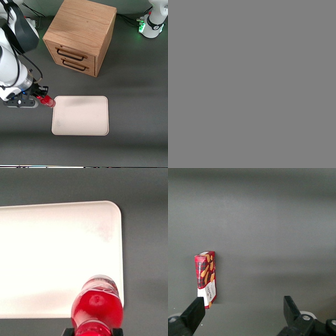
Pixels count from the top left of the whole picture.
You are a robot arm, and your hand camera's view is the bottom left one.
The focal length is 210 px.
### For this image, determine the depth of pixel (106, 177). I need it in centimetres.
It's about 48.3cm away.

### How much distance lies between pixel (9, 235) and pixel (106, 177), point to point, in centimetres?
roughly 26.2cm

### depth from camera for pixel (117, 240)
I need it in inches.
About 18.9in.

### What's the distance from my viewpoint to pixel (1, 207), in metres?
Depth: 0.519m.

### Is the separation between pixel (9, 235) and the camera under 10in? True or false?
False

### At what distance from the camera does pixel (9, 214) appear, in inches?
The depth is 20.4in.

